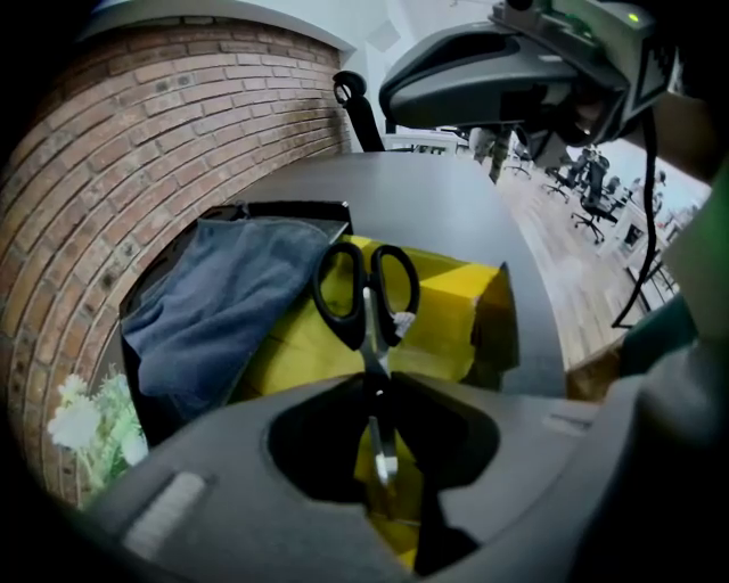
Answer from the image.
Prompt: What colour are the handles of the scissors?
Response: The scissors' handles are black.

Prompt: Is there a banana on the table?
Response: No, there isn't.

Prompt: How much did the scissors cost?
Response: I can't tell the price of the scissors from the photo.

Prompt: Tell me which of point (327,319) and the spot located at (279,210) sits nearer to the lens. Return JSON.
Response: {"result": "point (327,319)"}

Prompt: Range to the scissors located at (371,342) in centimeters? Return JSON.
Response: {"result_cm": 10.1}

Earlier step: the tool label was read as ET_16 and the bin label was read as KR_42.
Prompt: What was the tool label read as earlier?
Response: The tool label was read as ET_16.

